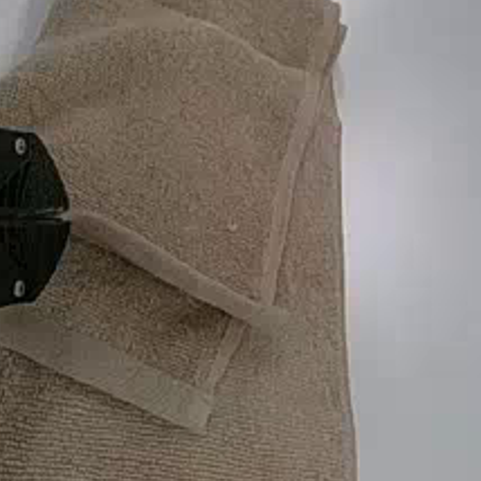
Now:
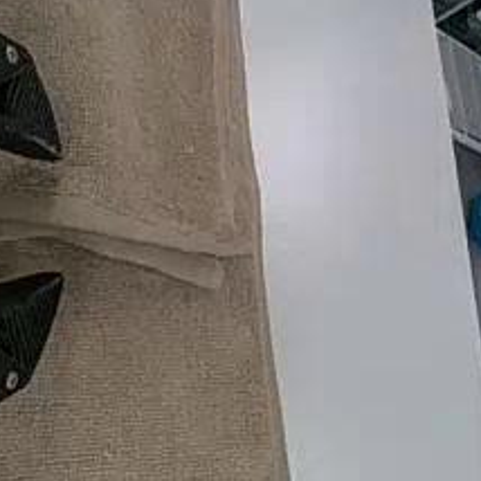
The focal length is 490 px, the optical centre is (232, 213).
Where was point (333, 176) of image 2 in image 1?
[469, 458]
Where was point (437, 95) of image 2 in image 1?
out of view
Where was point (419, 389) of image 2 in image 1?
out of view
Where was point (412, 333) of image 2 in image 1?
out of view
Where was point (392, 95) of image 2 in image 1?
out of view
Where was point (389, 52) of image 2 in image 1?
out of view
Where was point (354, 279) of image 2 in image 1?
out of view
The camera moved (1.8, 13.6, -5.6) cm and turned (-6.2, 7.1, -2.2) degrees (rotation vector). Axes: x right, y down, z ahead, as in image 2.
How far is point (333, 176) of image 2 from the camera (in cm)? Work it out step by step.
Same point in image 1: (469, 458)
Lens distortion: small
With the camera's turn undone = (469, 458) rotated by (6.2, -7.1, 2.2) degrees = (382, 392)
Parallax in y = 392 - 176 = 216 px
Pixels from centre = 392 - 213 = 179 px
Depth = (focal length * move down - pixels from centre * move ahead) / parallax = (490 * 13.6 - 179 * (-5.6)) / 216 = (6664 - (-1002.4)) / 216 = 7666.4 / 216 = 35.5 cm
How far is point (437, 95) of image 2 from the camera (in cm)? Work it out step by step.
Same point in image 1: out of view, so can't triangulate
Depth: about 46.7 cm
